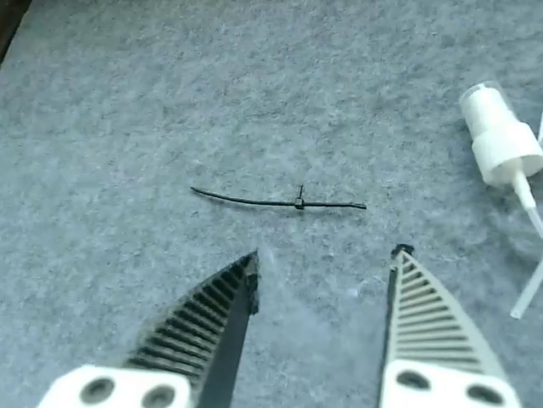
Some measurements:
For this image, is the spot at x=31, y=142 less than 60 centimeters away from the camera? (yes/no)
Yes.

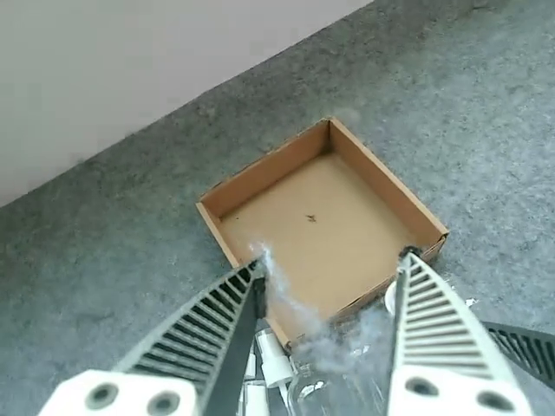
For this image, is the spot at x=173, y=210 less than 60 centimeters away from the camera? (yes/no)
Yes.

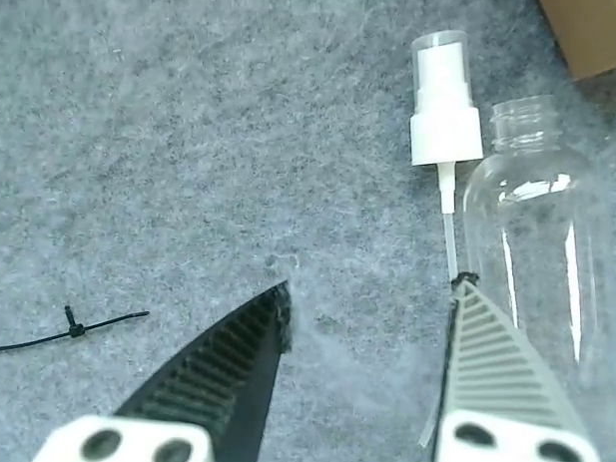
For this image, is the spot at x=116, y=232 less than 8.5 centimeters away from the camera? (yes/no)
No.

